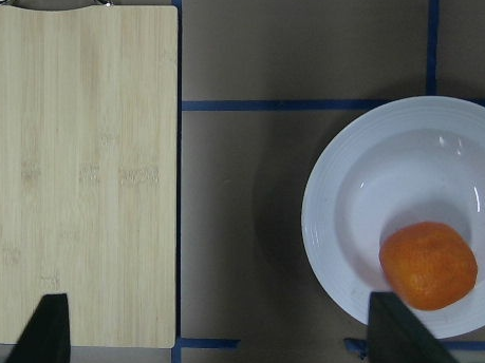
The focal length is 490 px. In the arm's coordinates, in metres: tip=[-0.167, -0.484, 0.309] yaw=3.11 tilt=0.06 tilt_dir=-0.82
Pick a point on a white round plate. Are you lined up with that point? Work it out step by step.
White round plate: at (421, 159)
Going straight down, the gripper lands at: (202, 169)
Offset right in the picture ≈ 0.204 m
Offset up in the picture ≈ 0.010 m
Picture right, in the arm's axes = (cos(yaw), sin(yaw)) = (cos(3.11), sin(3.11)) = (-1.000, 0.032)
Picture up, in the arm's axes = (-sin(yaw), cos(yaw)) = (-0.032, -1.000)
Move = offset right × picture right + offset up × picture up = 0.204 × (-1.000, 0.032) + 0.010 × (-0.032, -1.000) = (-0.204, -0.003) m
Goal = tip + move = (-0.167, -0.484) + (-0.204, -0.003) = (-0.371, -0.487) m
Distance to move = √((-0.204)² + (-0.003)²) = 0.204 m
Lined up (within 0.02 m)? 0.204 ≥ 0.02, so no
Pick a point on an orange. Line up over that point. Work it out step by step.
Orange: at (430, 268)
Going straight down, the gripper lands at: (202, 169)
Offset right in the picture ≈ 0.185 m
Offset up in the picture ≈ -0.072 m
Picture right, in the arm's axes = (cos(yaw), sin(yaw)) = (cos(3.11), sin(3.11)) = (-1.000, 0.032)
Picture up, in the arm's axes = (-sin(yaw), cos(yaw)) = (-0.032, -1.000)
Move = offset right × picture right + offset up × picture up = 0.185 × (-1.000, 0.032) + (-0.072) × (-0.032, -1.000) = (-0.183, 0.078) m
Goal = tip + move = (-0.167, -0.484) + (-0.183, 0.078) = (-0.350, -0.406) m
Distance to move = √((-0.183)² + 0.078²) = 0.199 m
Lined up before moving (within 0.02 m)? 0.199 ≥ 0.02, so no
